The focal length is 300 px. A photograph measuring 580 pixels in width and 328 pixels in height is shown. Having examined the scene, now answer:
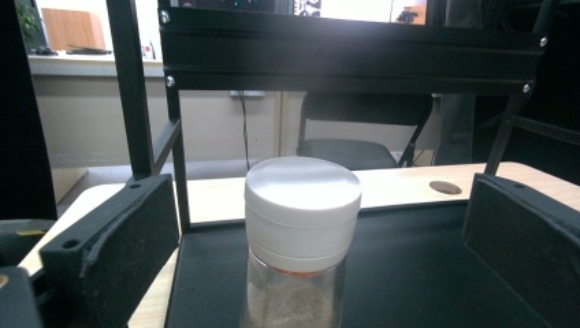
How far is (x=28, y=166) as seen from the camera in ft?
3.641

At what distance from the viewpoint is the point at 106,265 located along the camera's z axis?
0.199 feet

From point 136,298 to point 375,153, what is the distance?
138.9 cm

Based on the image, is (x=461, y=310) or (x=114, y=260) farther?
(x=461, y=310)

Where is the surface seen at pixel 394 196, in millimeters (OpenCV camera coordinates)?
(180, 53, 513)

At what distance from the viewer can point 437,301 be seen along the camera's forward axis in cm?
28.0

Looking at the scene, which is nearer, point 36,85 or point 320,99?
point 320,99

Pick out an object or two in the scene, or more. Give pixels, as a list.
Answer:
- white-lidded jar [302,205]

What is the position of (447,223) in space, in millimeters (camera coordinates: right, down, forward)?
(218, 81, 410)

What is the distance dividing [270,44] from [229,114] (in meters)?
1.349

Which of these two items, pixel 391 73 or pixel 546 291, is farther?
pixel 391 73

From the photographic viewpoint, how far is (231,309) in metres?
0.258

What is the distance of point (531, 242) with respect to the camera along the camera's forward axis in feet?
0.230

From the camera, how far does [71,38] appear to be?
351.4 centimetres

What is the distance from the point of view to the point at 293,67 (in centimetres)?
30.7

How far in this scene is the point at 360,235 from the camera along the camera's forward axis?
14.67 inches

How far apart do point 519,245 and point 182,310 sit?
257 mm

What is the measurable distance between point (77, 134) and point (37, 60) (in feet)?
1.132
